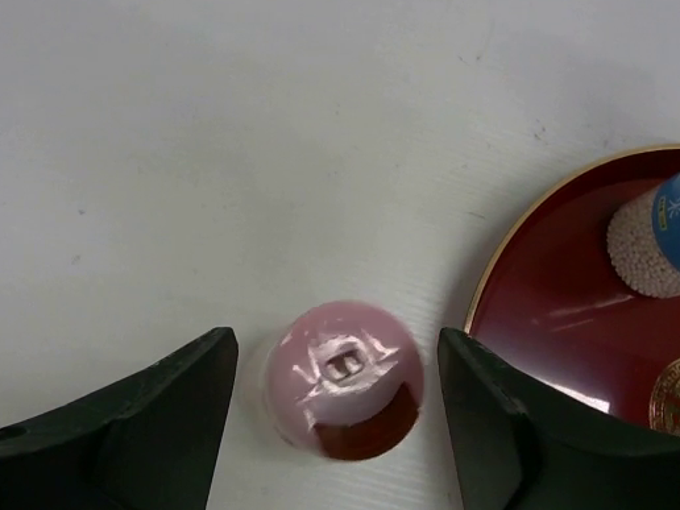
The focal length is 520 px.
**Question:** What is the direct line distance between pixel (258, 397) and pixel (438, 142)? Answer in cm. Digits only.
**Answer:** 17.1

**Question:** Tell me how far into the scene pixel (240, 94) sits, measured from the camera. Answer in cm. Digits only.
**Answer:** 29.0

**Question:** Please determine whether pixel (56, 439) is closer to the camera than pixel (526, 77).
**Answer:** yes

